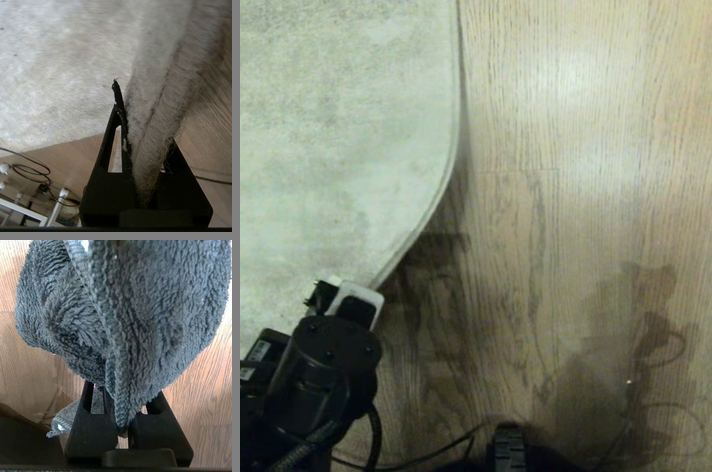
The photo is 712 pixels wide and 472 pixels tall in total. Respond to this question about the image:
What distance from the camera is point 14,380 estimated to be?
48.5 cm

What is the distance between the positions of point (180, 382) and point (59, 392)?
29.6 centimetres

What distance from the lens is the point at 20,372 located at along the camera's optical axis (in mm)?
477

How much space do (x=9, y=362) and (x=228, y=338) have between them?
49.9 cm

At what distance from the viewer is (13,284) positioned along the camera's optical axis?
397mm

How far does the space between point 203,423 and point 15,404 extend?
503mm

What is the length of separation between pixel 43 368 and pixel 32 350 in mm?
50

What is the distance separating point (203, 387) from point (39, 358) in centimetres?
40.3

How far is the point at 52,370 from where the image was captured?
1.568 ft

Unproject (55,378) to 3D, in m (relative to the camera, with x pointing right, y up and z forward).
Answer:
(-0.145, -0.055, 0.487)

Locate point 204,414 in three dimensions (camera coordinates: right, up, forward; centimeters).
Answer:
(23.4, -15.7, 56.6)

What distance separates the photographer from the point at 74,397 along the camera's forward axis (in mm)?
511

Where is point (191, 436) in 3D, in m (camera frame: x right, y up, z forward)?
(0.211, -0.228, 0.600)

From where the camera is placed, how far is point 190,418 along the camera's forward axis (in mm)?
566

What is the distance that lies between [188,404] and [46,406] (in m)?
0.365

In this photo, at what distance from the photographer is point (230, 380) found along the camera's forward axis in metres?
0.526

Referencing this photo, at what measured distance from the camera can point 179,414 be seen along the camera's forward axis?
21.84 inches

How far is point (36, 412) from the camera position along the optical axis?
1.720ft
